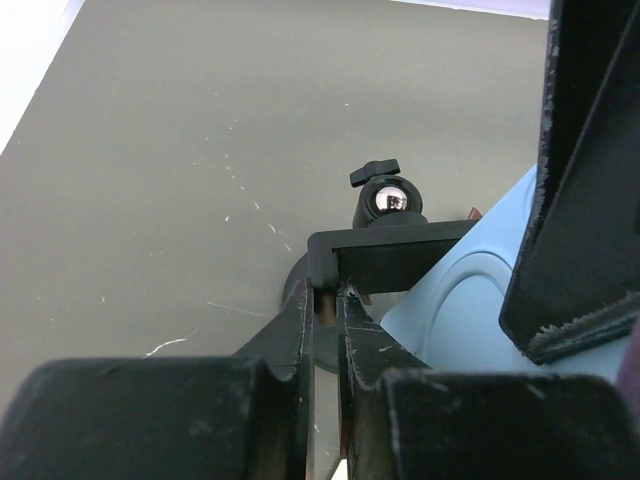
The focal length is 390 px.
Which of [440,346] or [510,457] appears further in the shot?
[440,346]

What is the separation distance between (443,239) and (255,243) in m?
0.23

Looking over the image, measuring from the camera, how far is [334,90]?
1.349 ft

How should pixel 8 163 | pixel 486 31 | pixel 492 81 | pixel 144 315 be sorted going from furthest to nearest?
pixel 486 31 > pixel 492 81 > pixel 8 163 > pixel 144 315

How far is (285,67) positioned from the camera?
1.383 ft

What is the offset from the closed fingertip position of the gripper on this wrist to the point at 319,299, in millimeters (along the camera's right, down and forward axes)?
(-3, -1, -28)

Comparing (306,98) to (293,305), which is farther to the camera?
(306,98)

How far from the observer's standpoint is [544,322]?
0.07 meters

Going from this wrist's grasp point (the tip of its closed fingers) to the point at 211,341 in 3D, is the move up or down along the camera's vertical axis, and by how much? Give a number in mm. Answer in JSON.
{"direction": "down", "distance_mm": 60}

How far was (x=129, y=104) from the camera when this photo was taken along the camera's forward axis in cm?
39.5

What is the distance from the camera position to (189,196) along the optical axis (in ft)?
1.17

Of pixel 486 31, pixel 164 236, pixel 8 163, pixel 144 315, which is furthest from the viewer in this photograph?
pixel 486 31

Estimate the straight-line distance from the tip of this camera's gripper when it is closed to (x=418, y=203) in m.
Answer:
0.06

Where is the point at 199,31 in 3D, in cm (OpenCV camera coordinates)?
(-14.2, -23.7, 43.8)

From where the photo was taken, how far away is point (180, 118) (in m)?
0.39

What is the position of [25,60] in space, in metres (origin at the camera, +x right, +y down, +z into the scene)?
(-0.316, -0.190, 0.408)

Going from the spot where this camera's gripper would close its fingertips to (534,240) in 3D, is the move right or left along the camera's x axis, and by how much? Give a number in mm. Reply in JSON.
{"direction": "right", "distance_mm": 37}

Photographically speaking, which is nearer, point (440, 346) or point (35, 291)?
point (440, 346)

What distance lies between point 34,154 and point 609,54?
0.45 m

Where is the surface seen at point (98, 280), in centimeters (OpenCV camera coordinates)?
(-18.9, 3.3, 32.3)

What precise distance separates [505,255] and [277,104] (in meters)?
0.35

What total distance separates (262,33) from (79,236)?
11.45 inches

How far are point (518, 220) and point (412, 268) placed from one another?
0.182ft

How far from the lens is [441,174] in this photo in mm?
375

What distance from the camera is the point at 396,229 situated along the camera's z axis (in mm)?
140

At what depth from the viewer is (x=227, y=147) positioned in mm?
379

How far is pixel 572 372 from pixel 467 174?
1.089ft
